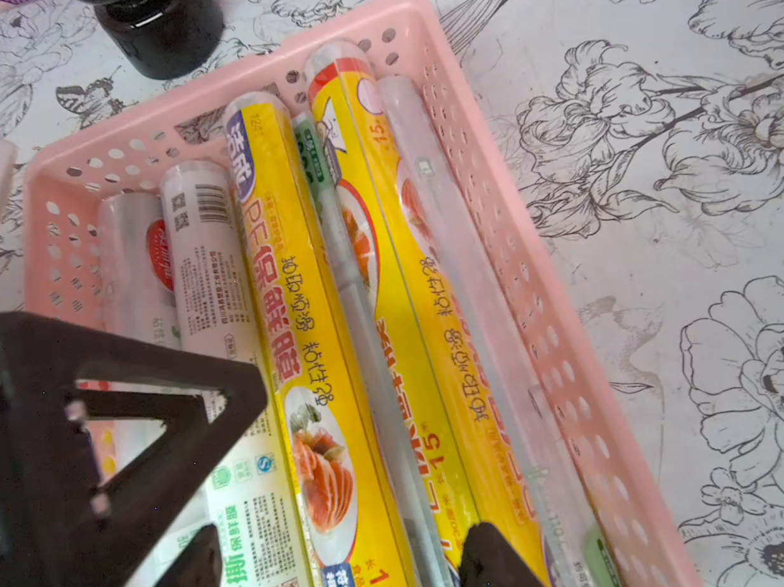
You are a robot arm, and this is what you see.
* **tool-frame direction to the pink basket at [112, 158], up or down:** up
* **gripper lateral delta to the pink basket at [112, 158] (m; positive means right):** -0.147
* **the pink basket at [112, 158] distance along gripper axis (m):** 0.213
